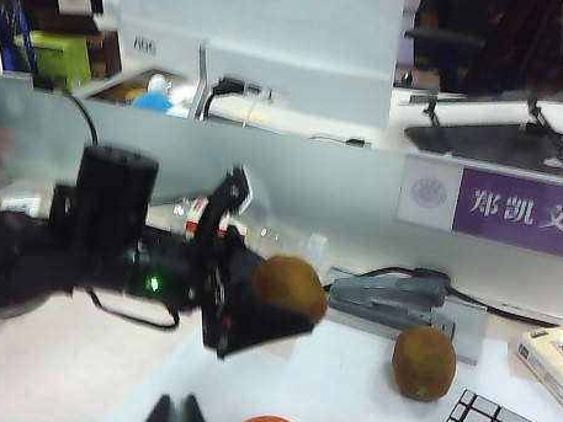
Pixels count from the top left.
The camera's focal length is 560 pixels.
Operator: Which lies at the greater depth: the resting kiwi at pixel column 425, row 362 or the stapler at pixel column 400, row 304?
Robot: stapler
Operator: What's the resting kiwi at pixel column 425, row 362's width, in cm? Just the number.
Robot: 5.7
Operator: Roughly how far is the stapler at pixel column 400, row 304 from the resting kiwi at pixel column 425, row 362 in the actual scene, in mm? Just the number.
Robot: 98
